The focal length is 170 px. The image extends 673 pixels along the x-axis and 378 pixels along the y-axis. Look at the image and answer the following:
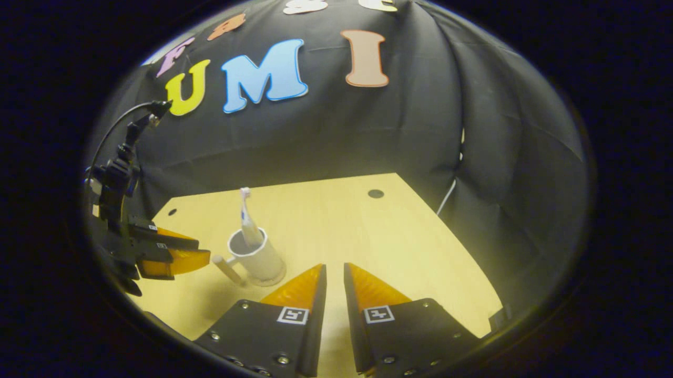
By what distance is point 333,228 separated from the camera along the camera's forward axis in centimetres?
40.7

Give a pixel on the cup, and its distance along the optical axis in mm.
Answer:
(258, 258), 228 mm

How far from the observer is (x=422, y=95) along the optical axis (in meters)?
0.405

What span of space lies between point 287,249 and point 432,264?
0.296 metres

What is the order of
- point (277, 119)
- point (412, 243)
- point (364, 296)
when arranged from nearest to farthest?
point (364, 296)
point (412, 243)
point (277, 119)

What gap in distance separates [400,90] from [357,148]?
0.292 metres

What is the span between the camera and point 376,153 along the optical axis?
1.923ft

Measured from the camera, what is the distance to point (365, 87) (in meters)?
0.421

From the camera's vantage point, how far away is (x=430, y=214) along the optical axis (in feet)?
1.350

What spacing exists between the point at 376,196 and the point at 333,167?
0.211m

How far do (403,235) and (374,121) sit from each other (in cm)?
42.2

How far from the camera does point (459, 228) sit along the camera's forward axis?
1.818 ft

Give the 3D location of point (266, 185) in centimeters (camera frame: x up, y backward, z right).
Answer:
(9.3, -67.1, -27.1)

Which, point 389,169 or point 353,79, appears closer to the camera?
point 353,79

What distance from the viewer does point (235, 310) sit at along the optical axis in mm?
63

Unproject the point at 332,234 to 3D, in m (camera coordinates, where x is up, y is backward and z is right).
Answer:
(-0.073, -0.386, -0.001)

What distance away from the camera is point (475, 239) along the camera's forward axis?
465 millimetres

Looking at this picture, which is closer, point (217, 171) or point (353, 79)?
point (353, 79)
